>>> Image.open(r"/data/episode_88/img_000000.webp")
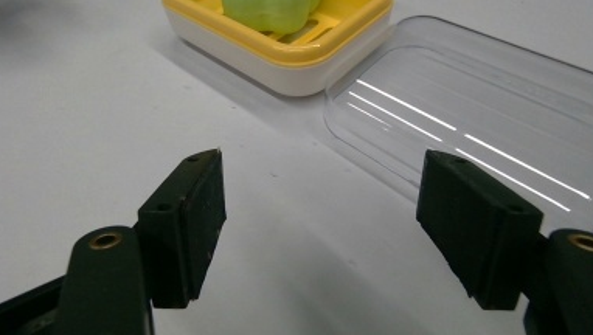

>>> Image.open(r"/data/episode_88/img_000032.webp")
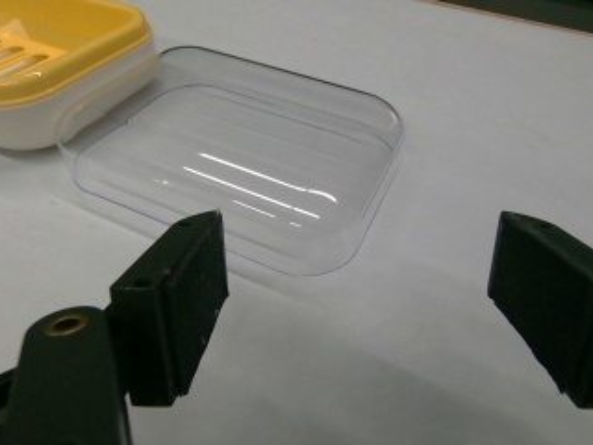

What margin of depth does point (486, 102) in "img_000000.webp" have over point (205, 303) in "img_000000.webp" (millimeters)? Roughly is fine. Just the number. 53
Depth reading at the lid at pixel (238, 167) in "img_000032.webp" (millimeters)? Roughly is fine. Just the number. 182
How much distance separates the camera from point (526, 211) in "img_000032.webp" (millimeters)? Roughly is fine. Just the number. 169
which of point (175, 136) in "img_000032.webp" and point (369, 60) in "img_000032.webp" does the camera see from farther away point (369, 60) in "img_000032.webp"
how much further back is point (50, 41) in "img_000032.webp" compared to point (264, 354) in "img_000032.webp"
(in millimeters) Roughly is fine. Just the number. 110
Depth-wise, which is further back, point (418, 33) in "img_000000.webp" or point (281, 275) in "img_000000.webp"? point (418, 33) in "img_000000.webp"
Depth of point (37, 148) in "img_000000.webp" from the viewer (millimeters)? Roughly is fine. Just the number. 182
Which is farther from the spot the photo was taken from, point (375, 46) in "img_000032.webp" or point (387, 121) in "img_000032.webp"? point (375, 46) in "img_000032.webp"
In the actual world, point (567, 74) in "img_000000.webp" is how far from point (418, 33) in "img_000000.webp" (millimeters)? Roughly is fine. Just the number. 87
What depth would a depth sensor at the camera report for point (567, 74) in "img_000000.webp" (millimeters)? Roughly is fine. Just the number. 192
